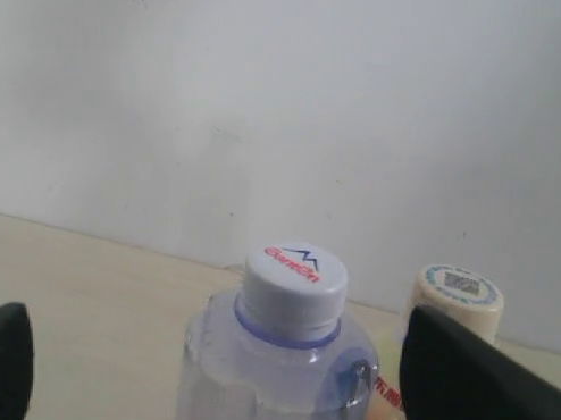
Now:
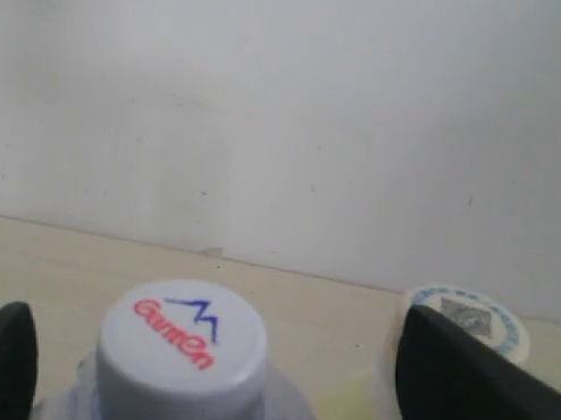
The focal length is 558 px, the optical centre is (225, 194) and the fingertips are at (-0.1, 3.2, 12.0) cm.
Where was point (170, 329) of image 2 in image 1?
[290, 262]
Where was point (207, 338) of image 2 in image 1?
[312, 268]
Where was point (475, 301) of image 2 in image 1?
[469, 275]
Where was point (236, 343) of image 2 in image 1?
[330, 272]
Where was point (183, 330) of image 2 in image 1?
[297, 263]
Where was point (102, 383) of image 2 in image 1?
[250, 290]
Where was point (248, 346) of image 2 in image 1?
[338, 274]
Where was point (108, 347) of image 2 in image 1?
[255, 269]
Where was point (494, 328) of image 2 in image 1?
[480, 290]
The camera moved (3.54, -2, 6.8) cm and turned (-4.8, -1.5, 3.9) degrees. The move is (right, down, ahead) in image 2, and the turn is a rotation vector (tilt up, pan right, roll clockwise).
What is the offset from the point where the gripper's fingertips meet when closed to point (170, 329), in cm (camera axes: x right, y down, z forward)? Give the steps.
In image 1: (290, 262)
Lens distortion: small
With the camera's turn undone = (290, 262) rotated by (4.8, 1.5, -3.9) degrees = (307, 210)
Shift in x = 307 - 170 = 137 px
Pixels from centre = 307 - 225 = 82 px
Depth = (focal length × move right - pixels from centre × move ahead) / shift = (558 × 3.54 - 82 × 6.8) / 137 = (1975.32 - 557.6) / 137 = 1417.72 / 137 = 10.3 cm
Right of the camera = (x - centre x) × depth / focal length = (170 - 225) × 10.3 / 558 = -1.0 cm
Down from the camera = (y - centre y) × depth / focal length = (329 - 194) × 10.3 / 558 = 2.5 cm
From the fingertips = (right, down, depth) - fingertips = (-1.0, 2.5, 10.3) - (-0.1, 3.2, 12.0) = (-0.9, -0.7, -1.7) cm
Between the fingers? maybe
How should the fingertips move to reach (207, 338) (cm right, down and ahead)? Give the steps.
In image 1: (312, 268)
Lens distortion: small
With the camera's turn undone = (312, 268) rotated by (4.8, 1.5, -3.9) degrees = (330, 215)
Shift in x = 330 - 207 = 123 px
Pixels from centre = 330 - 225 = 105 px
Depth = (focal length × move right - pixels from centre × move ahead) / shift = (558 × 3.54 - 105 × 6.8) / 123 = (1975.32 - 714) / 123 = 1261.32 / 123 = 10.3 cm
Right of the camera = (x - centre x) × depth / focal length = (207 - 225) × 10.3 / 558 = -0.3 cm
Down from the camera = (y - centre y) × depth / focal length = (338 - 194) × 10.3 / 558 = 2.7 cm
From the fingertips = (right, down, depth) - fingertips = (-0.3, 2.7, 10.3) - (-0.1, 3.2, 12.0) = (-0.2, -0.5, -1.7) cm
Between the fingers? maybe
